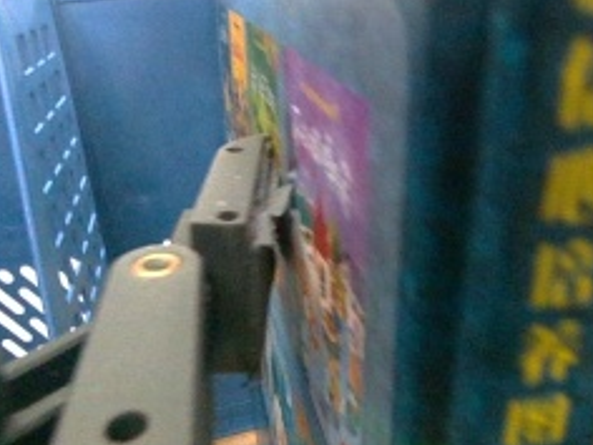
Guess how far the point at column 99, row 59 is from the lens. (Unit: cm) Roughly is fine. 25cm
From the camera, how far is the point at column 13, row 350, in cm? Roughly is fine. 30cm
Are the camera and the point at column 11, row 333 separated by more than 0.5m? no
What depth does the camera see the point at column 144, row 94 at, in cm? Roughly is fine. 26cm
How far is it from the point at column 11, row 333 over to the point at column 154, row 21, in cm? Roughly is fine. 18cm
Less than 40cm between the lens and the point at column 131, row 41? yes
